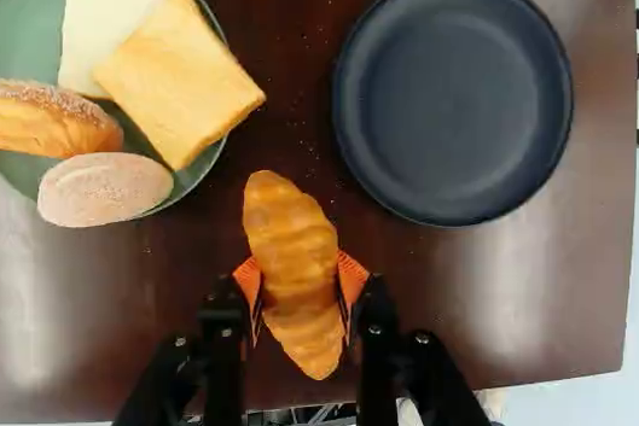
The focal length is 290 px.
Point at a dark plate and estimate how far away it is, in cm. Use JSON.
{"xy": [452, 99], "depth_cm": 30.6}
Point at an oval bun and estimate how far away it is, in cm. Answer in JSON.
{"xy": [104, 190], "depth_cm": 23.9}
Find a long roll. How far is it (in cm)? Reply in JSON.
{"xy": [36, 118], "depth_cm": 23.4}
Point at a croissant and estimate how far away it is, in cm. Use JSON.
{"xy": [291, 268], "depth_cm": 15.9}
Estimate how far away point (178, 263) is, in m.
0.310
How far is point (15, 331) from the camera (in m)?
0.305
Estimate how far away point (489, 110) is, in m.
0.308
